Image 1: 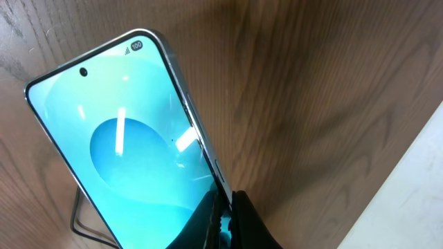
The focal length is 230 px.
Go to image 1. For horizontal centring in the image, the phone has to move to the right.
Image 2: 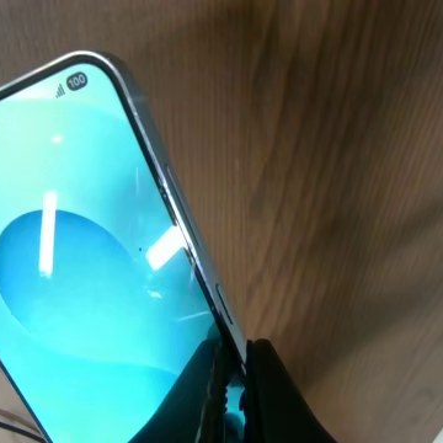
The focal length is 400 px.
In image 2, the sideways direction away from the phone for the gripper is right.
